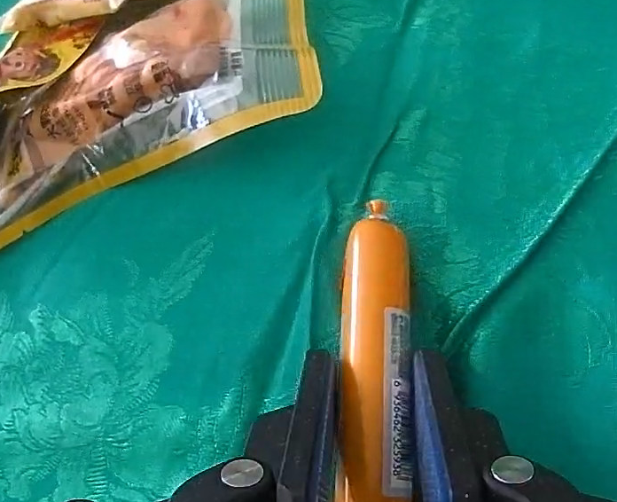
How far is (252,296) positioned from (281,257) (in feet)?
0.04

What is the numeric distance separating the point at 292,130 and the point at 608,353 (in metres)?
0.12

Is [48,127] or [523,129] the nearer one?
[523,129]

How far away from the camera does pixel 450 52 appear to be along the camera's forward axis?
6.78 inches

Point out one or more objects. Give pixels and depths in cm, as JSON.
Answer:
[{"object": "orange sausage stick", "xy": [375, 312], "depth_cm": 11.9}]

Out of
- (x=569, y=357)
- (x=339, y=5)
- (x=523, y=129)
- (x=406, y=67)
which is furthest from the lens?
(x=339, y=5)

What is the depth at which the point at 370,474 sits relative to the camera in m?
0.10

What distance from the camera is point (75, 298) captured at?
0.17 metres

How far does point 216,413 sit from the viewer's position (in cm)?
13.7

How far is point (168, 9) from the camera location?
7.47 inches

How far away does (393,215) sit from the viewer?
14.9cm

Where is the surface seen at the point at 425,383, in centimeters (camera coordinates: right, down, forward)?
(2.2, 2.6, 10.1)

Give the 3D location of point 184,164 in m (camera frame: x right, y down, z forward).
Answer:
(-0.043, -0.029, 0.183)

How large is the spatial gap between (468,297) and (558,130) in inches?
2.32

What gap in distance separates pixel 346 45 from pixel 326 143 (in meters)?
0.04

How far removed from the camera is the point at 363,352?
0.376 feet

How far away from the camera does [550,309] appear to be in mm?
123

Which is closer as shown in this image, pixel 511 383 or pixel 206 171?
pixel 511 383
